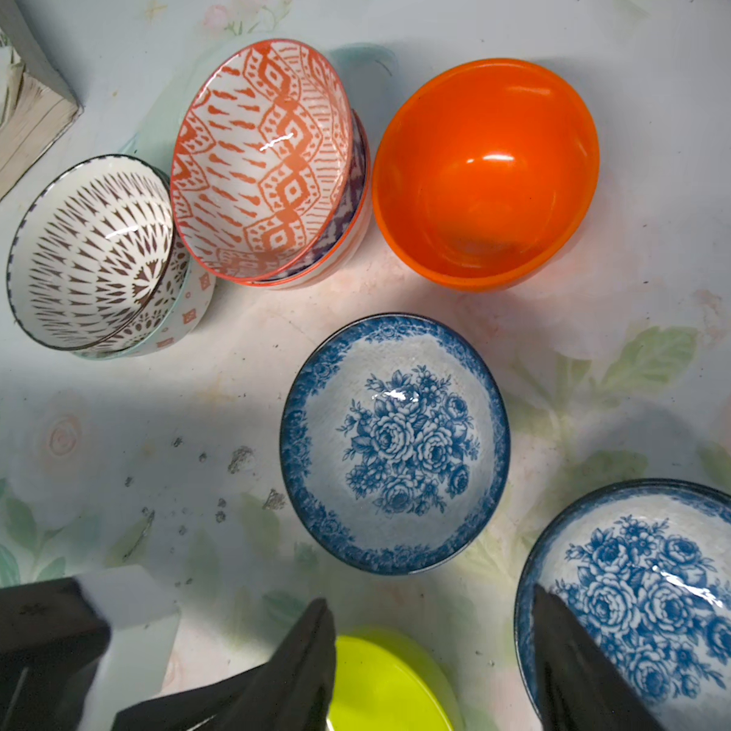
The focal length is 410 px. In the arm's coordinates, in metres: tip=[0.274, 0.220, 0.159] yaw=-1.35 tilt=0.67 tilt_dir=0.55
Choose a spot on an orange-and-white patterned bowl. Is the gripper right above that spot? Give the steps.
Orange-and-white patterned bowl: at (265, 158)
Where the gripper would land: (476, 534)
Offset right in the image ~ -0.131 m
Offset up in the image ~ 0.203 m
Image right, in the arm's axes = (cos(yaw), sin(yaw)) = (cos(-1.35), sin(-1.35)) = (0.219, -0.976)
Image up, in the arm's axes = (-sin(yaw), cos(yaw)) = (0.976, 0.219)
Move = offset right * image right + offset up * image up = -0.131 * (0.219, -0.976) + 0.203 * (0.976, 0.219) = (0.169, 0.172) m
Goal = tip + move = (0.274, 0.220) + (0.169, 0.172) = (0.443, 0.392) m
Distance to move = sqrt(0.169**2 + 0.172**2) = 0.241 m
Lined up (within 0.02 m)? 0.241 >= 0.02, so no
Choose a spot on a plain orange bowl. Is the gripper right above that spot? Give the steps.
Plain orange bowl: at (483, 171)
Where the gripper would land: (476, 534)
Offset right in the image ~ 0.004 m
Offset up in the image ~ 0.190 m
Image right, in the arm's axes = (cos(yaw), sin(yaw)) = (cos(-1.35), sin(-1.35)) = (0.219, -0.976)
Image up, in the arm's axes = (-sin(yaw), cos(yaw)) = (0.976, 0.219)
Move = offset right * image right + offset up * image up = 0.004 * (0.219, -0.976) + 0.190 * (0.976, 0.219) = (0.186, 0.038) m
Goal = tip + move = (0.274, 0.220) + (0.186, 0.038) = (0.460, 0.258) m
Distance to move = sqrt(0.186**2 + 0.038**2) = 0.190 m
Lined up (within 0.02 m)? 0.190 >= 0.02, so no
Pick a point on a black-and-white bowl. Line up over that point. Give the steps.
Black-and-white bowl: at (99, 253)
Where the gripper would land: (476, 534)
Offset right in the image ~ -0.258 m
Offset up in the image ~ 0.158 m
Image right, in the arm's axes = (cos(yaw), sin(yaw)) = (cos(-1.35), sin(-1.35)) = (0.219, -0.976)
Image up, in the arm's axes = (-sin(yaw), cos(yaw)) = (0.976, 0.219)
Move = offset right * image right + offset up * image up = -0.258 * (0.219, -0.976) + 0.158 * (0.976, 0.219) = (0.098, 0.286) m
Goal = tip + move = (0.274, 0.220) + (0.098, 0.286) = (0.372, 0.506) m
Distance to move = sqrt(0.098**2 + 0.286**2) = 0.302 m
Already lined up (within 0.02 m)? 0.302 >= 0.02, so no
